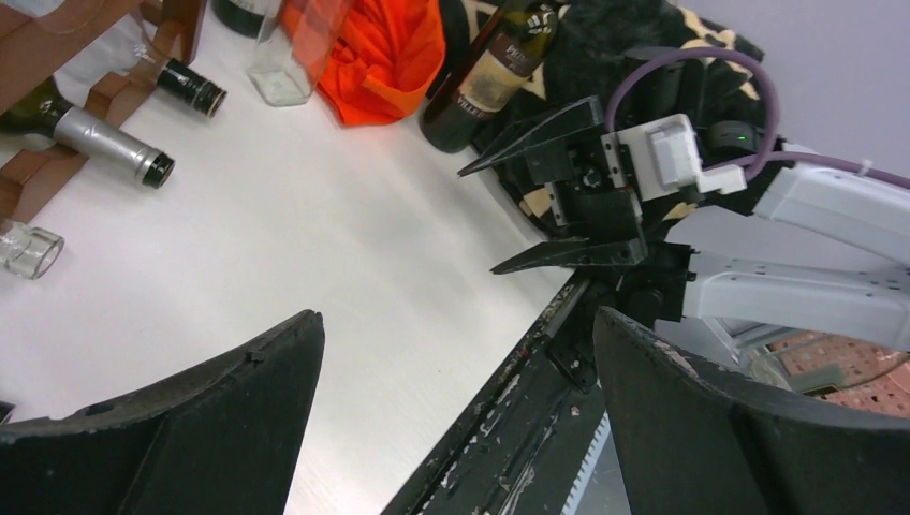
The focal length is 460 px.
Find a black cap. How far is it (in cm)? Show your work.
Location: (156, 176)
Edges: (150, 186), (168, 157)
Span in the image = sqrt((168 - 150)**2 + (186 - 157)**2) = 34 px
Actual span ~ 2.5 cm
Depth = focal length * actual span / span in the image = 460 * 2.5 / 34 = 33.8 cm
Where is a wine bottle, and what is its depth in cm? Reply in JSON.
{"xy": [125, 54], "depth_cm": 36.1}
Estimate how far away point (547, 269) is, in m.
0.614
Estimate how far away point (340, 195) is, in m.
0.476
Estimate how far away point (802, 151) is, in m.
0.405
